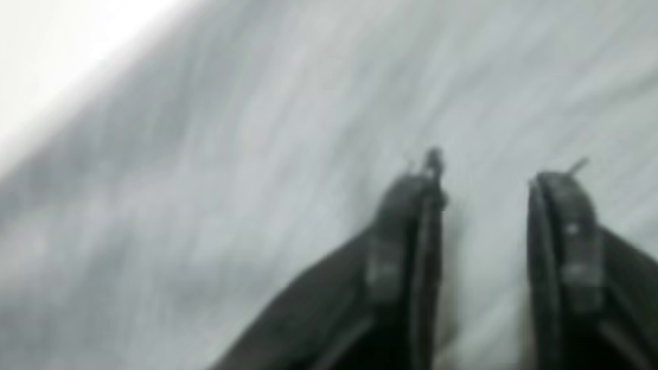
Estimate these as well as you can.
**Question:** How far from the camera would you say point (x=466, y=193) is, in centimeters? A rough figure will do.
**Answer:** 18 centimeters

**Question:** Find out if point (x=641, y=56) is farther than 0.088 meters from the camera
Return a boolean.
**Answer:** true

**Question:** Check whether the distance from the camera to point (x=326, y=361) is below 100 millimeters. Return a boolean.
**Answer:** true

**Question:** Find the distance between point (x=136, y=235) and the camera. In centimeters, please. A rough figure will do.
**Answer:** 18 centimeters

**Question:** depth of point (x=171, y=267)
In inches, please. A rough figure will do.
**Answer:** 7 inches

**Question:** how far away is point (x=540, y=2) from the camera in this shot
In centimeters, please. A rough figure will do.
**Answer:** 18 centimeters

